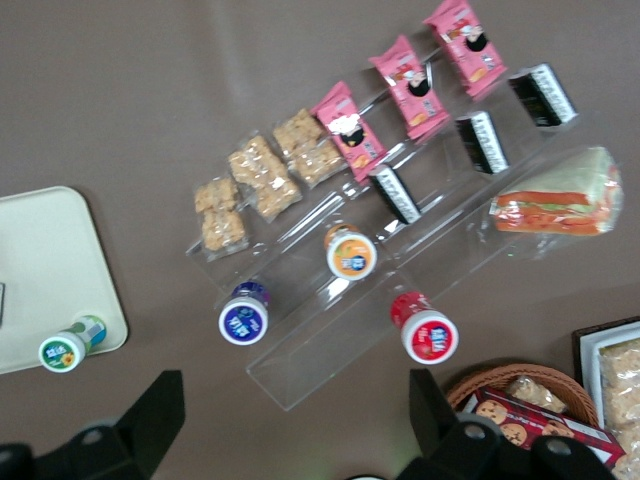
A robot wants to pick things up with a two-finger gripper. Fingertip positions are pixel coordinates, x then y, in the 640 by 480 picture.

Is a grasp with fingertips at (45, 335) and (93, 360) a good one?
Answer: Yes

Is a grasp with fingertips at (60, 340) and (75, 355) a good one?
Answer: No

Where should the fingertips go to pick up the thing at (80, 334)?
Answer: [[53, 326], [90, 363]]

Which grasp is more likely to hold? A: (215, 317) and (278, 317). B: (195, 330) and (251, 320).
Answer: A

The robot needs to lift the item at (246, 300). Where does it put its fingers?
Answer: [[217, 303], [275, 323]]

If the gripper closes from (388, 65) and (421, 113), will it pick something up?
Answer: No

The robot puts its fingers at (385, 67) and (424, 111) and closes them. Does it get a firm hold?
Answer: No

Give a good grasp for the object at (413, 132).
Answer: [[382, 106], [429, 76]]

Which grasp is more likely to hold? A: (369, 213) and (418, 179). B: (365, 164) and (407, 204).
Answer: A

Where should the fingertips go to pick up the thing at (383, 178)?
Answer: [[375, 205], [408, 181]]

